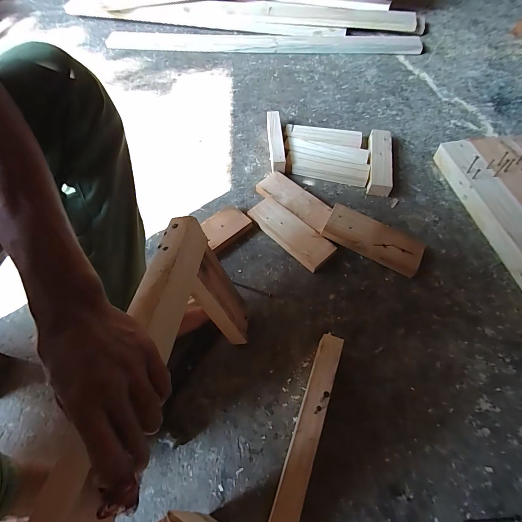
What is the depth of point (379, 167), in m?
0.733
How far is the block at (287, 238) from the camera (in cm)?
65.5
